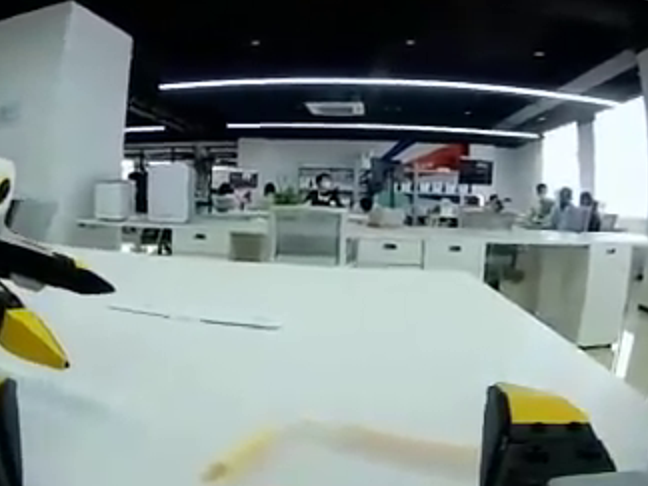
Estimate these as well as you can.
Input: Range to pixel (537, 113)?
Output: approx. 17.5 feet
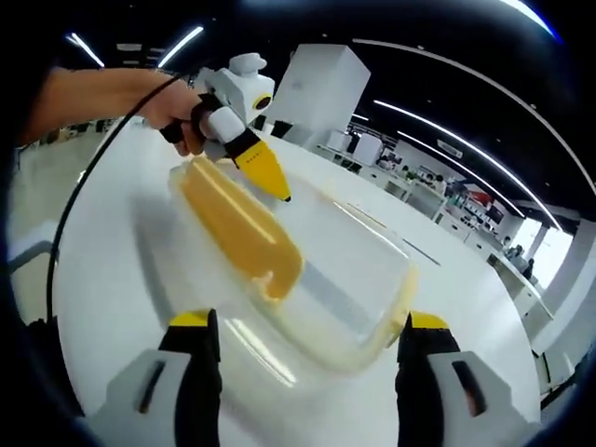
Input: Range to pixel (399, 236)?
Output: approx. 1.5 feet
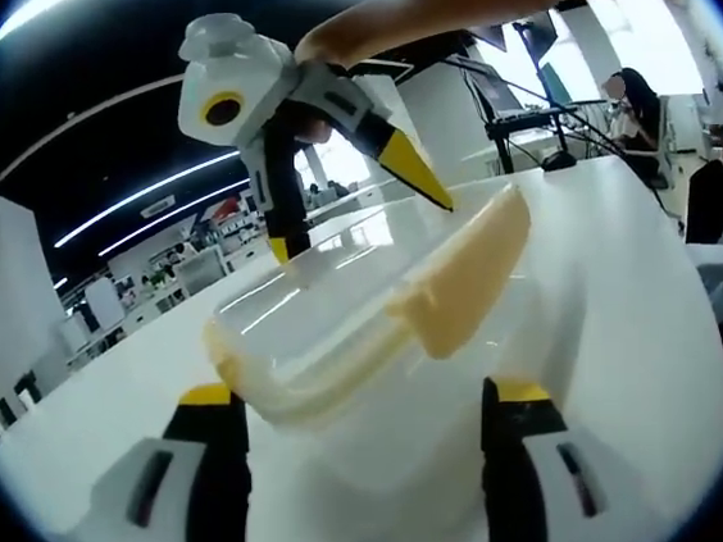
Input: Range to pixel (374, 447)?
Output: approx. 0.4 feet
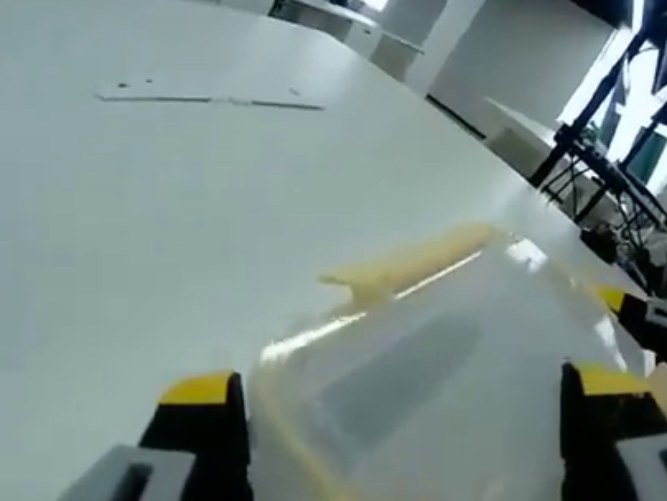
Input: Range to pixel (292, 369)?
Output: approx. 0.5 feet
